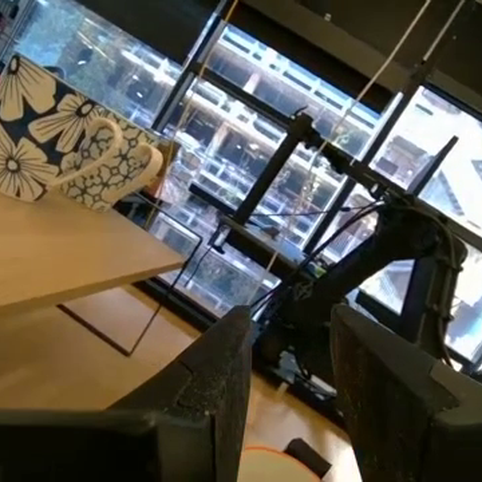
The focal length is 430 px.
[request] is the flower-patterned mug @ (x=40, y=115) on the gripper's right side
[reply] No
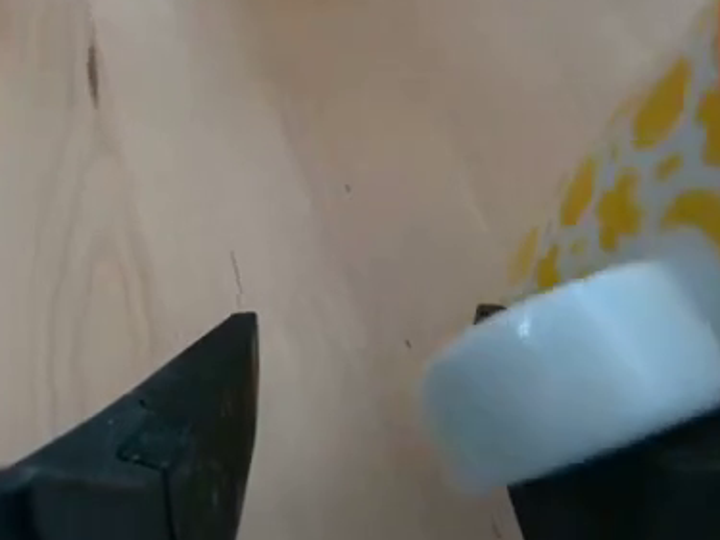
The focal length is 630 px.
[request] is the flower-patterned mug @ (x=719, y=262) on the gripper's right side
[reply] Yes
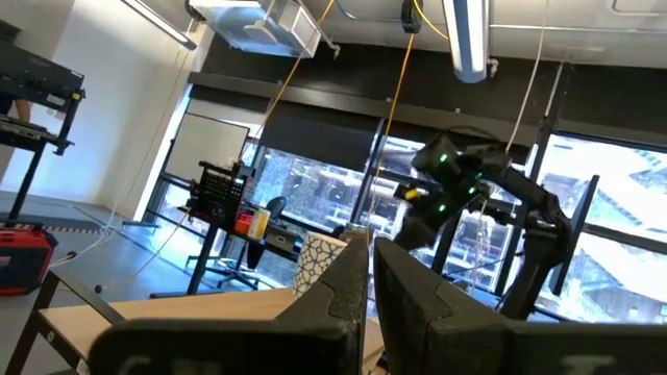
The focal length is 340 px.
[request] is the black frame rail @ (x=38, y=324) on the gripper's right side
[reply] No
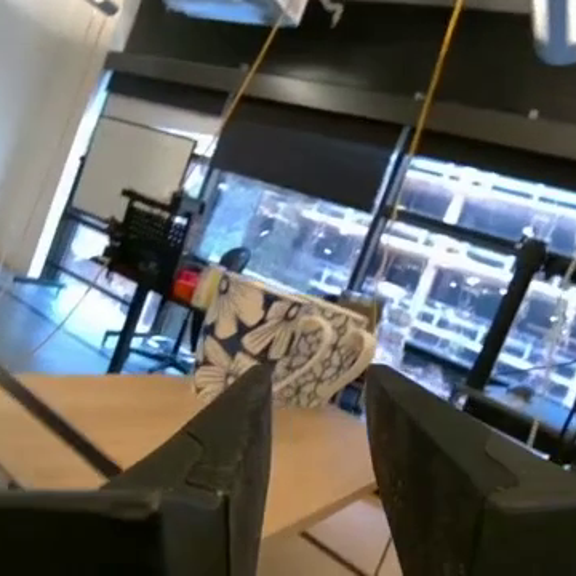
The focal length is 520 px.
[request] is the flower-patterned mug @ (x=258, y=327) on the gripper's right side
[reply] No
